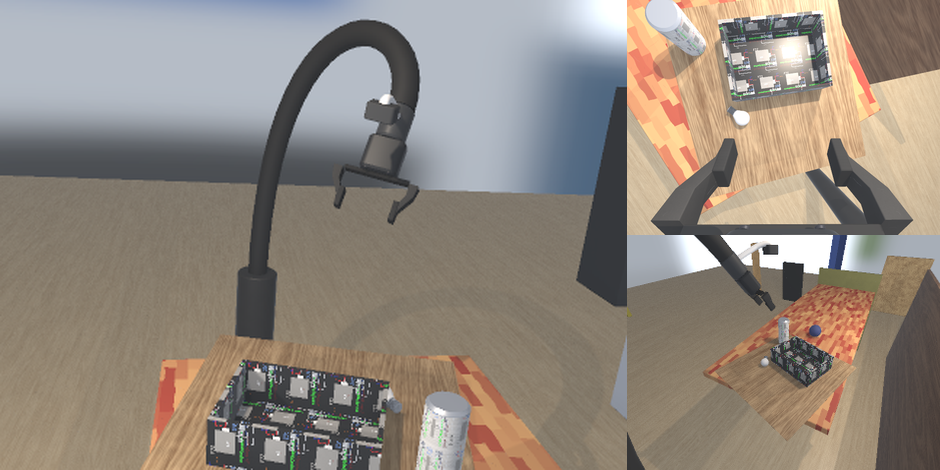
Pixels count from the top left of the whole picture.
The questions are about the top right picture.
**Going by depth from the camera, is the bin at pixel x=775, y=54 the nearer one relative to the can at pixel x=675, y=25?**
no

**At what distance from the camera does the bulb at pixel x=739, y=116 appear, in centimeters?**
38.8 cm

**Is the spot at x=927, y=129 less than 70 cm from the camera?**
no

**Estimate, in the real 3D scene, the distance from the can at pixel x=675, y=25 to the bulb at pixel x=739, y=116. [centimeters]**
19.7 cm

